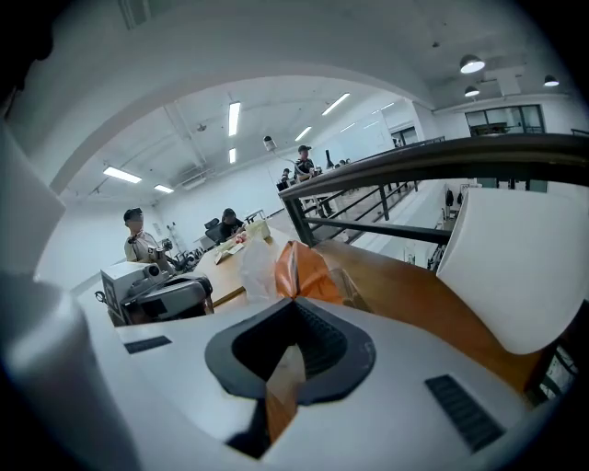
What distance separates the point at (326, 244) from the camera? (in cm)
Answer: 60.5
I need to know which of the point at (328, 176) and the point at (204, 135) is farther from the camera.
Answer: point at (204, 135)
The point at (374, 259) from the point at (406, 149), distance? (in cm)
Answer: 30.9
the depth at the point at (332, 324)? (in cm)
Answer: 7.3
